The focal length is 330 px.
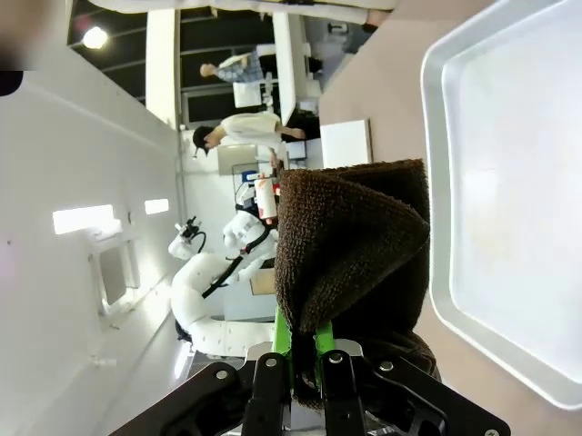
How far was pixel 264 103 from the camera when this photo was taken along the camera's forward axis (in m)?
4.675

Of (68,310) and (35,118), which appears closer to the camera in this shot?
(35,118)

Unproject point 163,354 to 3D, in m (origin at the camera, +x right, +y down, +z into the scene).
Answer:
(-1.538, 1.566, 3.581)

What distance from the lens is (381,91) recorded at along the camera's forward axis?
1.928ft

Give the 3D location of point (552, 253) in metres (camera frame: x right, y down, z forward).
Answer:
(0.240, 0.027, 0.237)

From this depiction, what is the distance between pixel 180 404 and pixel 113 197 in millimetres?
3370

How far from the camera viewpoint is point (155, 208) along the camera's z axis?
4146mm

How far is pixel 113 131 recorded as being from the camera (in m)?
3.018

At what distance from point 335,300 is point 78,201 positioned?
2778 mm

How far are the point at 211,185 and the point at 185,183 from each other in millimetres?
448

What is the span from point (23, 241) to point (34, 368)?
77.5cm

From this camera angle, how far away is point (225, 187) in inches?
204.66

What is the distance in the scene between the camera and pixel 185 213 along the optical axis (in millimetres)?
5231

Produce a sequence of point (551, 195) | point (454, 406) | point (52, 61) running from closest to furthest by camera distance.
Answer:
point (454, 406) → point (551, 195) → point (52, 61)

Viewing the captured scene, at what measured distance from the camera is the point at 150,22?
449.6cm

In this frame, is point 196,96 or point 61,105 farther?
point 196,96

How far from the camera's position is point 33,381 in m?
1.357

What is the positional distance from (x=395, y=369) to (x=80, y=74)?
3.223m

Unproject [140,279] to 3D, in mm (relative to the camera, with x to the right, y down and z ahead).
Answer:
(-1661, 604, 3374)

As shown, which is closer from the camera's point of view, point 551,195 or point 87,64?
point 551,195

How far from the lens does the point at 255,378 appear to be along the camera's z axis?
0.316ft

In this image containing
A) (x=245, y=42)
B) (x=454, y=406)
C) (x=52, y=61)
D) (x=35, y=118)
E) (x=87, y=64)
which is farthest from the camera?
(x=245, y=42)

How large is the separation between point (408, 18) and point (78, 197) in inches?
105.03
